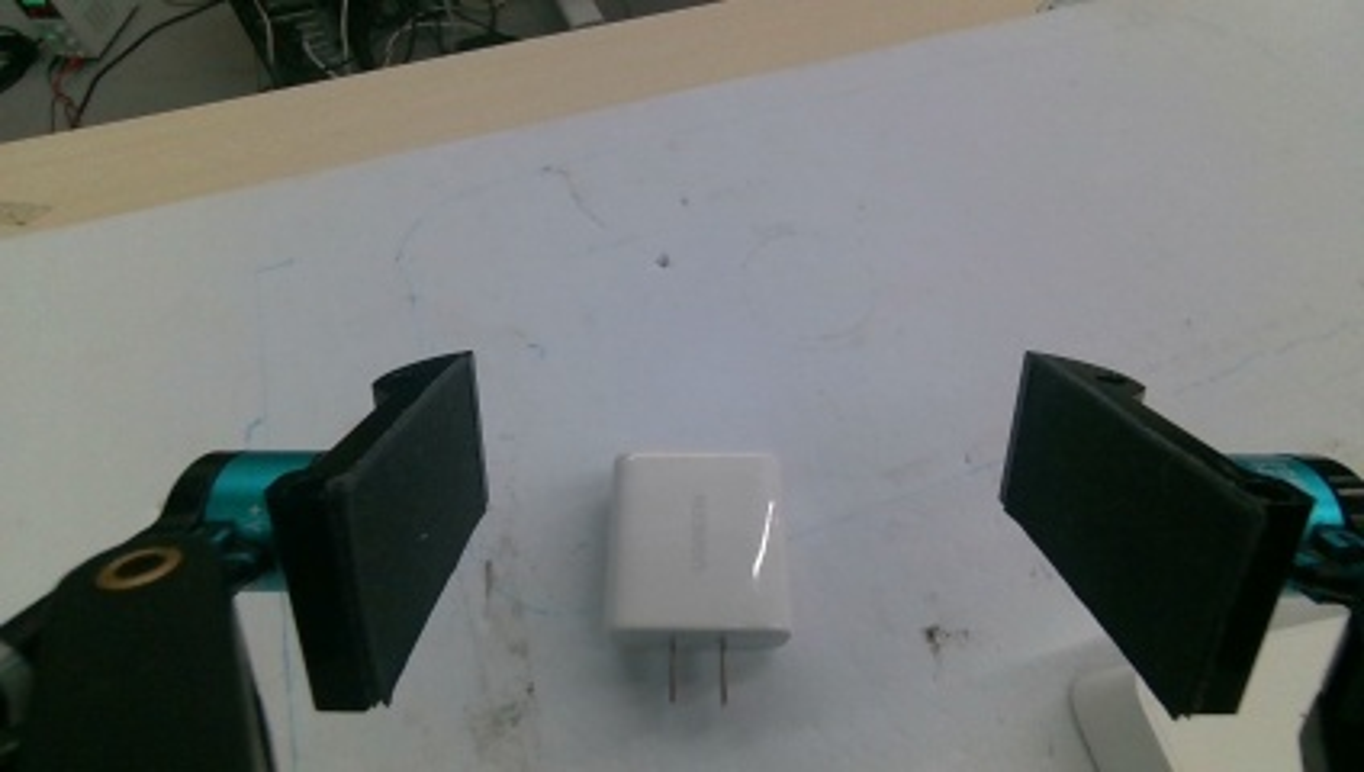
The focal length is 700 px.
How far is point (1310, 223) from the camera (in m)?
0.279
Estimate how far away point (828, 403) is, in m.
0.233
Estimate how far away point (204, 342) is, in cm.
24.1
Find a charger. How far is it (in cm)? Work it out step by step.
Location: (699, 587)
Edges: (609, 579), (786, 579)
Size in pixels = 786 - 609 = 177 px
Physical size ~ 4.4 cm
Distance from the camera = focal length * physical size / size in pixels = 700 * 4.4 / 177 = 17.4 cm
